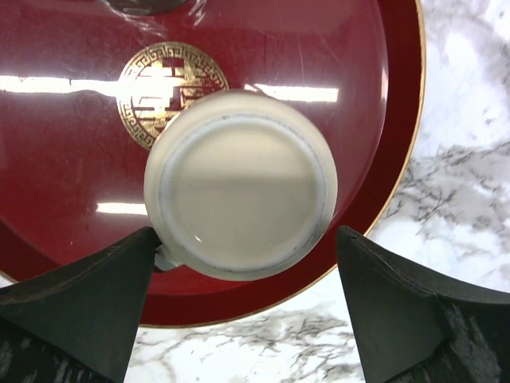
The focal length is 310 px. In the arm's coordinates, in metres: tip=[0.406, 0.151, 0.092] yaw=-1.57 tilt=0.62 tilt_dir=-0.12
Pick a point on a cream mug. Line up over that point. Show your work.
Cream mug: at (241, 183)
Spot straight below the gripper: (244, 234)
Error right in the image ≈ -0.001 m
Error up in the image ≈ 0.029 m
Image right, in the arm's axes = (cos(yaw), sin(yaw)) = (cos(-1.57), sin(-1.57)) = (0.001, -1.000)
Image up, in the arm's axes = (-sin(yaw), cos(yaw)) = (1.000, 0.001)
Move = error right × image right + error up × image up = -0.001 × (0.001, -1.000) + 0.029 × (1.000, 0.001) = (0.029, 0.001) m
New position = tip + move = (0.406, 0.151) + (0.029, 0.001) = (0.435, 0.152) m
Length of the move = √(0.029² + 0.001²) = 0.029 m
Lined up before moving (within 0.02 m)? 0.029 ≥ 0.02, so no
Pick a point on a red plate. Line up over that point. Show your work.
Red plate: at (344, 60)
Spot straight below the gripper: (244, 234)
Error right in the image ≈ 0.070 m
Error up in the image ≈ 0.088 m
Image right, in the arm's axes = (cos(yaw), sin(yaw)) = (cos(-1.57), sin(-1.57)) = (0.001, -1.000)
Image up, in the arm's axes = (-sin(yaw), cos(yaw)) = (1.000, 0.001)
Move = error right × image right + error up × image up = 0.070 × (0.001, -1.000) + 0.088 × (1.000, 0.001) = (0.088, -0.070) m
New position = tip + move = (0.406, 0.151) + (0.088, -0.070) = (0.494, 0.081) m
Length of the move = √(0.088² + (-0.070)²) = 0.112 m
Lined up before moving (within 0.02 m)? 0.112 ≥ 0.02, so no
